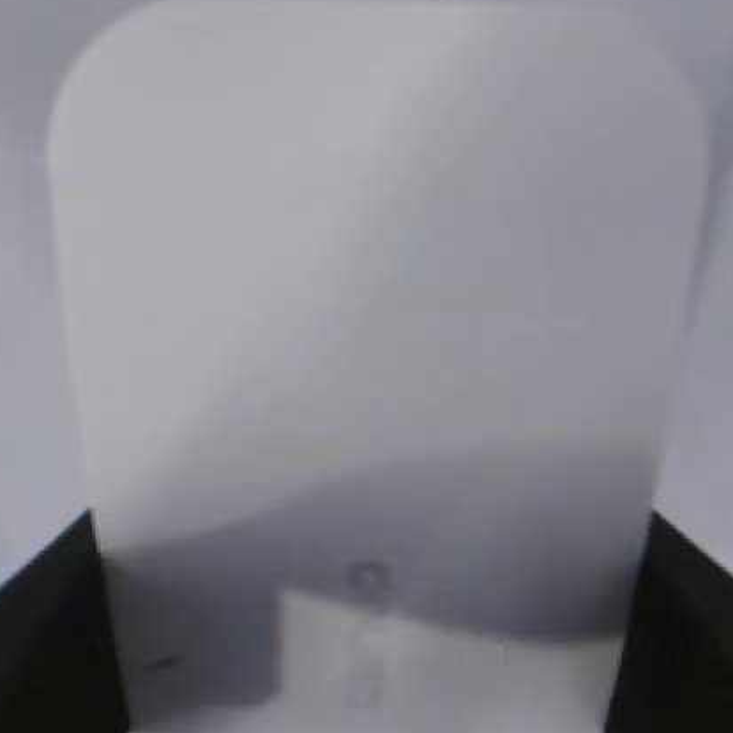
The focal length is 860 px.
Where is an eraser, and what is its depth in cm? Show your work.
Position in the image: (378, 327)
Edge pixels: (80, 408), (661, 408)
Apparent size = 661 - 80 = 581 px
Real size ~ 6.2 cm
Depth = focal length * real size / apparent size = 860 * 6.2 / 581 = 9.2 cm
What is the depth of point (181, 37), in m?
0.08
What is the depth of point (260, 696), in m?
0.11
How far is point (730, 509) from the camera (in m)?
0.22
